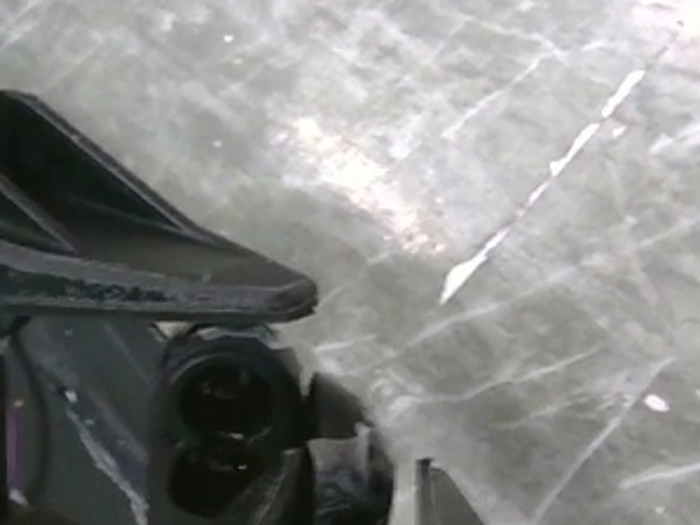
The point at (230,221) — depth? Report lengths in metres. The camera is 0.407 m from the point at (230,221).
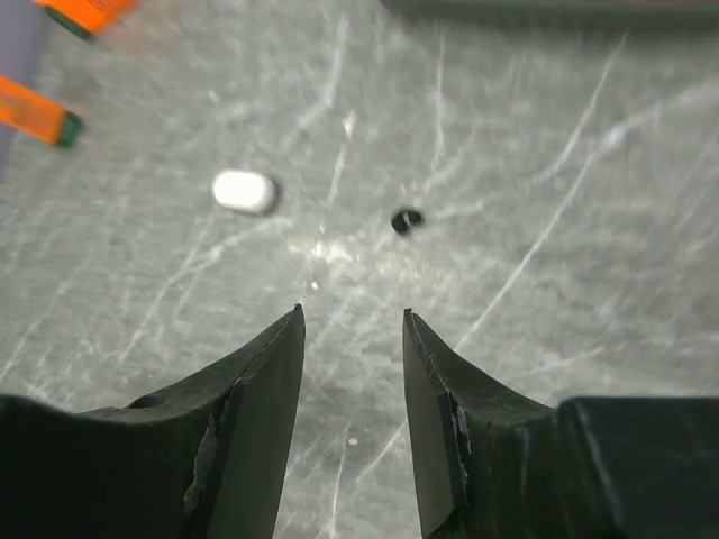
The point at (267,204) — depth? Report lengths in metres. The camera is 0.441 m from the point at (267,204).
